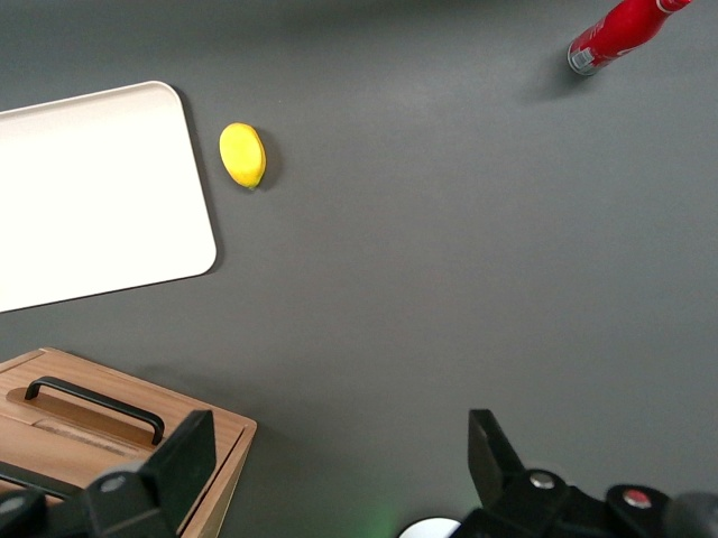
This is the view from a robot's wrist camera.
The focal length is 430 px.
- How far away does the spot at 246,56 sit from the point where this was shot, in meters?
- Roughly 0.583 m from the viewpoint.
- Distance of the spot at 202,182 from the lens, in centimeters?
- Maybe 60.9 cm.
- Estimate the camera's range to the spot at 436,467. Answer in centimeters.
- About 67.6 cm.
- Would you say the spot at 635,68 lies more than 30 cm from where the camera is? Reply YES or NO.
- YES.
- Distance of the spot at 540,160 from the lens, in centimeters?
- I'd estimate 60.3 cm.
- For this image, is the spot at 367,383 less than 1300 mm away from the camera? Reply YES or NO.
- YES.
